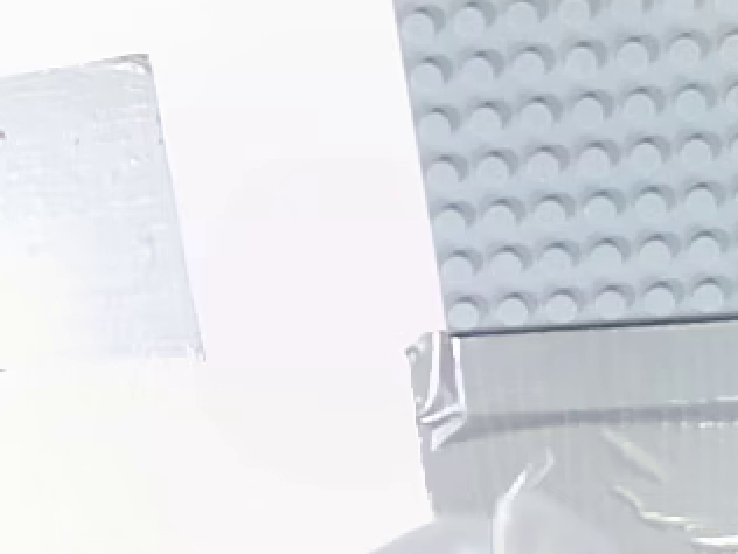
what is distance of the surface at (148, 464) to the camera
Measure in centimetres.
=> 24.1 cm
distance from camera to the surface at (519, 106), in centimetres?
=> 20.0 cm
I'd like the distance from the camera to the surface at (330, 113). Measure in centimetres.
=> 20.8 cm
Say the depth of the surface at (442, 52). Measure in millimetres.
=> 200 mm
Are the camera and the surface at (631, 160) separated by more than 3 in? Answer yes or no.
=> yes
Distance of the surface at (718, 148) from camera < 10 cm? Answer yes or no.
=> no
